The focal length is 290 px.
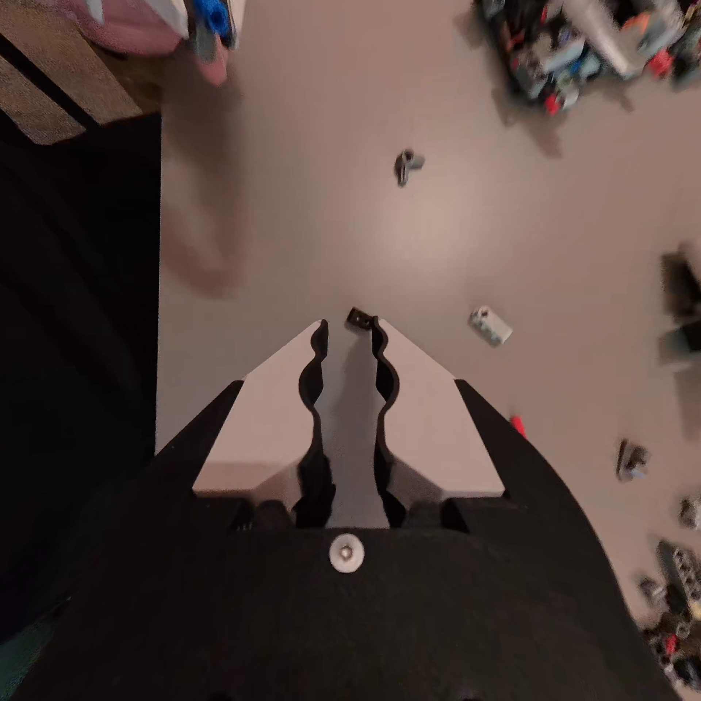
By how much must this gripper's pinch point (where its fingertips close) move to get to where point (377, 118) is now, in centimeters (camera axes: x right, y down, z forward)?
(1.5, -11.6, 1.4)

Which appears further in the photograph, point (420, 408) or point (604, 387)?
point (604, 387)

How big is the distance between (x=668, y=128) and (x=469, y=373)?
186 millimetres

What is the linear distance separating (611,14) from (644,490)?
26.6 centimetres

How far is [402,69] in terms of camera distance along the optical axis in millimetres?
167

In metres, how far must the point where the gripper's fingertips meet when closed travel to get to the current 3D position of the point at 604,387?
0.152

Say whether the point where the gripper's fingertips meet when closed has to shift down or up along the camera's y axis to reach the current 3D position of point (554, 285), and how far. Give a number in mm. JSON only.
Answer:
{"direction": "up", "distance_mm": 23}

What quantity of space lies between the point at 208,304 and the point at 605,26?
231 mm

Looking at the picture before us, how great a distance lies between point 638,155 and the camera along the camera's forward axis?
6.76 inches

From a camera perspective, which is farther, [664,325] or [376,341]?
[664,325]

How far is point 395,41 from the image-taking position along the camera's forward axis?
16.6 cm

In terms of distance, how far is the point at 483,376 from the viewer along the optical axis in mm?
168

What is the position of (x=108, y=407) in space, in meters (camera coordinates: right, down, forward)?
(-0.125, 0.029, 0.153)

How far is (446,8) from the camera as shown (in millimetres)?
167

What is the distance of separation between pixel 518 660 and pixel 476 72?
24.3cm

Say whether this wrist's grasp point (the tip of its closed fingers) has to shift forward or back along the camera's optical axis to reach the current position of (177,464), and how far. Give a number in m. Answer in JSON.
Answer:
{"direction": "back", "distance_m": 0.085}

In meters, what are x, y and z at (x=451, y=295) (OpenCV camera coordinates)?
(0.057, -0.032, 0.168)

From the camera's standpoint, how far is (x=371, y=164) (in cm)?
16.6

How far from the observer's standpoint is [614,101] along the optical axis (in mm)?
171

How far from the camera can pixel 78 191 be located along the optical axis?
18.9 cm

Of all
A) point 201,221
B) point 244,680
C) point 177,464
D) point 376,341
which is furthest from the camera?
point 201,221

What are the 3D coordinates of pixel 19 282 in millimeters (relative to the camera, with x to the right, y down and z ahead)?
(-156, -32, 138)

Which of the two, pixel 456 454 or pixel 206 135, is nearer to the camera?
pixel 456 454

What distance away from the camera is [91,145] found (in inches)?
10.87

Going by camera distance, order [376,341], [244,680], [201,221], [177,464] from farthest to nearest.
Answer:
[201,221]
[376,341]
[177,464]
[244,680]

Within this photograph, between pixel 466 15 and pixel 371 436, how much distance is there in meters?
0.245

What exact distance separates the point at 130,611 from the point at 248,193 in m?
0.175
